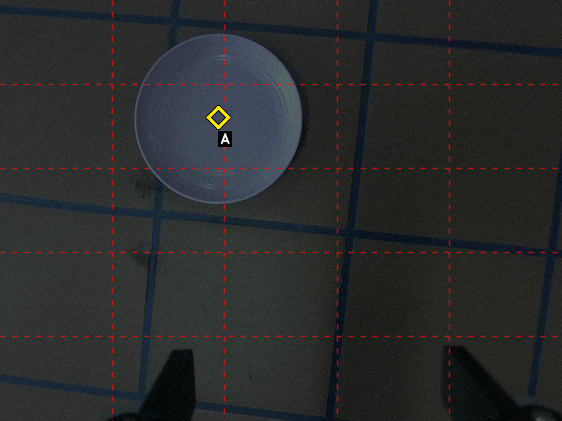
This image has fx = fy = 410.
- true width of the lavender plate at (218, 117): 20.0 cm
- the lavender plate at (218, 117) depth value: 49.9 cm
